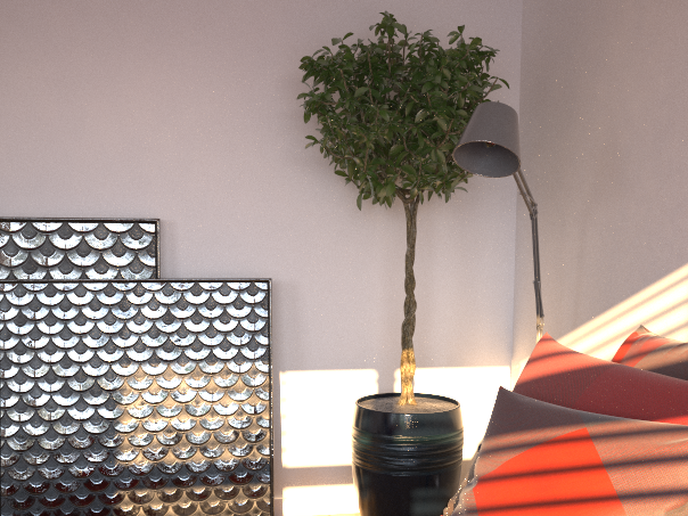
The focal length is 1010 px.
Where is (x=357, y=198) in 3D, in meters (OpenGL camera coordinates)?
(0.05, 0.24, -4.18)

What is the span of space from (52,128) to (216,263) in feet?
2.66

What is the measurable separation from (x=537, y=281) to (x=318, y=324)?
110 centimetres

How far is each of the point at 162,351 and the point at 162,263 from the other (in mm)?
377

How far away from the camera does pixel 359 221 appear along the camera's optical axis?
4185 millimetres

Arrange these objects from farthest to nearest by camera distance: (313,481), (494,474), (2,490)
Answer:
(313,481) → (2,490) → (494,474)

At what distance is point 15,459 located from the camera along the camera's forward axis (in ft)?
12.3

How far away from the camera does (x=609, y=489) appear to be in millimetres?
1936

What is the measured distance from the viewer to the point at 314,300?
4171 mm

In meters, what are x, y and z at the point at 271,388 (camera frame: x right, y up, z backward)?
(-0.28, -0.51, -3.93)

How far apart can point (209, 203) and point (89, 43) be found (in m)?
0.75

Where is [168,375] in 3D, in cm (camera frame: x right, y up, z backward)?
(-67, -45, -387)

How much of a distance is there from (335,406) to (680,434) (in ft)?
7.67

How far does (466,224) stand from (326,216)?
0.60 meters

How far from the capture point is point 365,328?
13.8 feet

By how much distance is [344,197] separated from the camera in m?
4.16

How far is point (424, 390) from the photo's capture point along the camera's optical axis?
4281 millimetres

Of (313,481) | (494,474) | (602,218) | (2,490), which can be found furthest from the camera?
(313,481)

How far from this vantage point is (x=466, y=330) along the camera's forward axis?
4301mm

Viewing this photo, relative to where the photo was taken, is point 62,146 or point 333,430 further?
point 333,430

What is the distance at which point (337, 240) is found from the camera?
417 cm

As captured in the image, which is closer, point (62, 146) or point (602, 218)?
point (602, 218)

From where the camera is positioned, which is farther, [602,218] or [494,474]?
[602,218]
